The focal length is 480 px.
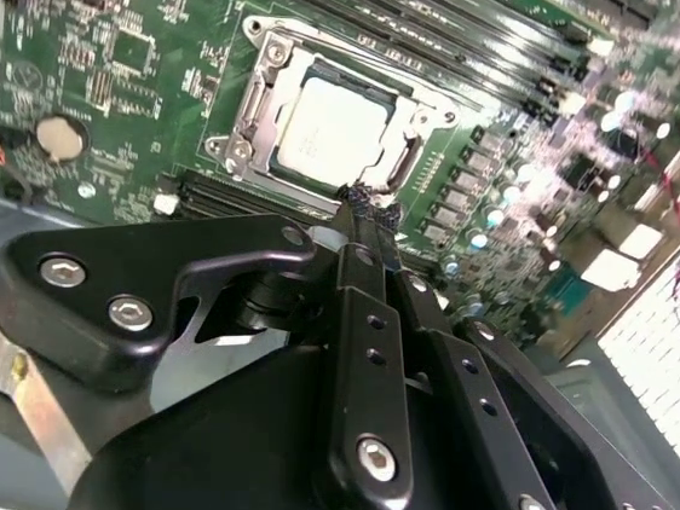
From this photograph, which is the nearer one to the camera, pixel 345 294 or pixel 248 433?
pixel 248 433

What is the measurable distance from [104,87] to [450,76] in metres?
0.152

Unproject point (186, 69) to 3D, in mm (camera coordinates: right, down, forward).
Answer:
(-66, -80, 205)

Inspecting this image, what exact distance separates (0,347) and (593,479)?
10.1 cm

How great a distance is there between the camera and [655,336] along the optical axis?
0.218 m

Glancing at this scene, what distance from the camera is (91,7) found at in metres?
0.191

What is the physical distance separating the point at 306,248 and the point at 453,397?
0.159 ft

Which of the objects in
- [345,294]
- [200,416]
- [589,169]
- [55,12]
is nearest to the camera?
[200,416]

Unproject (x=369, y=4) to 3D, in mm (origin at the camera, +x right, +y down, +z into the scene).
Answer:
(12, -101, 193)

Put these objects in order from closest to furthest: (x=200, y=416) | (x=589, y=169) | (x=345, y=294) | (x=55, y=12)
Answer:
(x=200, y=416) → (x=345, y=294) → (x=55, y=12) → (x=589, y=169)

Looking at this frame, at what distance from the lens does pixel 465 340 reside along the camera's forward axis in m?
0.113

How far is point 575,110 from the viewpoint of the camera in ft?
0.668

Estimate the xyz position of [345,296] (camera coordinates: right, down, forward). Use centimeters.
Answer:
(0.1, 0.8, 9.7)

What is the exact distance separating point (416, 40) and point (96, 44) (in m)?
0.135

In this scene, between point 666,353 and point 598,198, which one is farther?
point 598,198

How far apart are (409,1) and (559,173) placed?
110 mm

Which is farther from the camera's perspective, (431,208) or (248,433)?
(431,208)

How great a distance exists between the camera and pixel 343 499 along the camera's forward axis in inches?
2.30

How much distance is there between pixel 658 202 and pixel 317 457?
0.233 metres

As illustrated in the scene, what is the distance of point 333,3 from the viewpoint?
19.2 cm

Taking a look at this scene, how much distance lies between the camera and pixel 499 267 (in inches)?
10.46

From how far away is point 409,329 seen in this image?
4.21 inches

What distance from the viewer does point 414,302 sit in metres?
0.115
